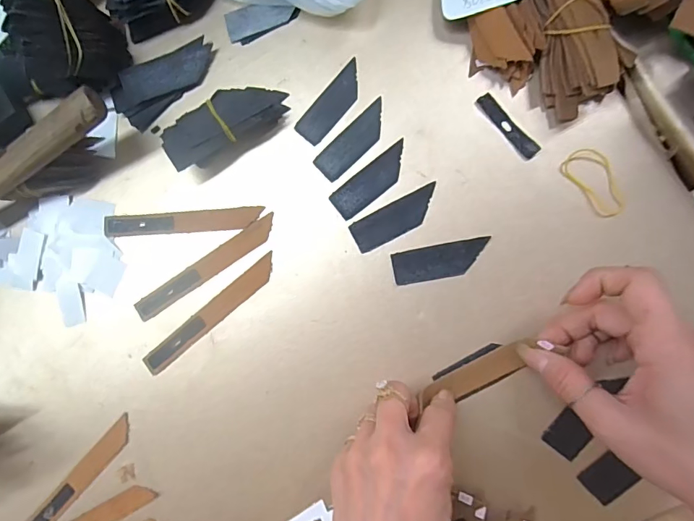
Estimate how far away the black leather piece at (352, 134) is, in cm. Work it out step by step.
Edge pixels: (315, 166), (381, 101)
Real size ~ 6.7 cm
Size in pixels = sqrt((381 - 315)**2 + (166 - 101)**2) = 93 px
Focal length ~ 440 px
Distance = focal length * real size / size in pixels = 440 * 6.7 / 93 = 31.7 cm
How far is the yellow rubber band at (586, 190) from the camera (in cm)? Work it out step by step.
Edge pixels: (571, 153), (622, 212)
Real size ~ 5.1 cm
Size in pixels = sqrt((622 - 571)**2 + (212 - 153)**2) = 78 px
Distance = focal length * real size / size in pixels = 440 * 5.1 / 78 = 28.8 cm
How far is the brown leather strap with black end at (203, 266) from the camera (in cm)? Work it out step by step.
Edge pixels: (138, 315), (271, 223)
Real size ~ 12.1 cm
Size in pixels = sqrt((271 - 138)**2 + (315 - 223)**2) = 162 px
Distance = focal length * real size / size in pixels = 440 * 12.1 / 162 = 32.9 cm
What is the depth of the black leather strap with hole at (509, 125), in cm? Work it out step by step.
Edge pixels: (478, 97), (534, 156)
Real size ~ 5.5 cm
Size in pixels = sqrt((534 - 478)**2 + (156 - 97)**2) = 81 px
Distance = focal length * real size / size in pixels = 440 * 5.5 / 81 = 29.9 cm
